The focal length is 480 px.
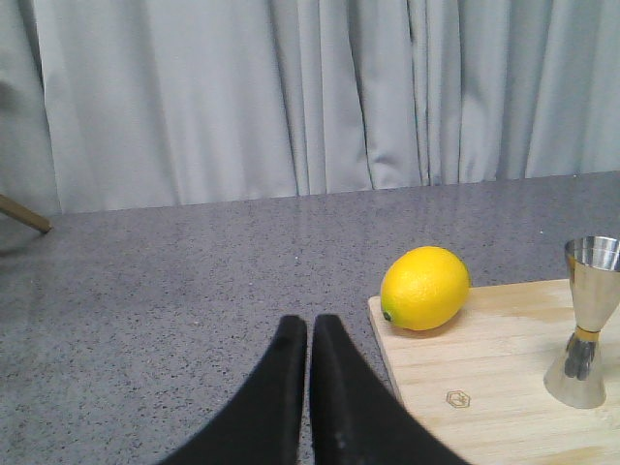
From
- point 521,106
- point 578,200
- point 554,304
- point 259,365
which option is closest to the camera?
point 259,365

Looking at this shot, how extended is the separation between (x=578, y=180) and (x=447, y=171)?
206mm

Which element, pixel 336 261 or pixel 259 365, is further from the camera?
pixel 336 261

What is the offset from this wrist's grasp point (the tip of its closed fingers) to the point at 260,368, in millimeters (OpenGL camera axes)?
(-9, 5, 30)

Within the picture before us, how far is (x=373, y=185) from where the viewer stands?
0.785 metres

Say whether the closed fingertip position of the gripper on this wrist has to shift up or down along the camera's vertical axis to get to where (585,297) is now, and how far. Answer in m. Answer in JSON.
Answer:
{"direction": "down", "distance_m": 0.023}

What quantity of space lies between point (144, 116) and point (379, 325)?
0.469 m

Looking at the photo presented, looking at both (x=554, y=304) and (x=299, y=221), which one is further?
(x=299, y=221)

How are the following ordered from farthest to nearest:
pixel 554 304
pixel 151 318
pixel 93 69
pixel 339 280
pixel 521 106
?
pixel 521 106 > pixel 93 69 > pixel 339 280 > pixel 151 318 > pixel 554 304

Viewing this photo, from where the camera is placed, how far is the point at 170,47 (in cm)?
67.1

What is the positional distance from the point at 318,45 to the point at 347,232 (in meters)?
0.268

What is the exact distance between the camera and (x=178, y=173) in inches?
29.50

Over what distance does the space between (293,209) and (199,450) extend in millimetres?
663

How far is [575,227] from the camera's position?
63.1cm

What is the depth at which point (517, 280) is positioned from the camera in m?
0.525

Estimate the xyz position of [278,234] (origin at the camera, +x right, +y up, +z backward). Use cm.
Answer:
(-4.4, -3.0, -65.1)

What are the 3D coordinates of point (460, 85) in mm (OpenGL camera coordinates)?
(231, 196, -739)

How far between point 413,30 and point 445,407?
517 mm

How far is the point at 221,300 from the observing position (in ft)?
1.692

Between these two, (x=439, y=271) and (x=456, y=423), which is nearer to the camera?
(x=456, y=423)

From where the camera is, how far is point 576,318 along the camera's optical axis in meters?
0.334

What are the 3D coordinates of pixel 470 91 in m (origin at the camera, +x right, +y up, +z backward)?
(0.246, 0.187, -0.740)

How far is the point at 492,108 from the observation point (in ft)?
2.411

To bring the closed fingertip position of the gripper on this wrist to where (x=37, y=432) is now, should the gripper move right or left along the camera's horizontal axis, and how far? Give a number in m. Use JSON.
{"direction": "left", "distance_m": 0.209}

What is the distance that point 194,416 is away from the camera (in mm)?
376

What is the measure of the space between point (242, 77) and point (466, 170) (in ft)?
1.272

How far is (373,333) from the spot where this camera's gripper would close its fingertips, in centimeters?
35.2
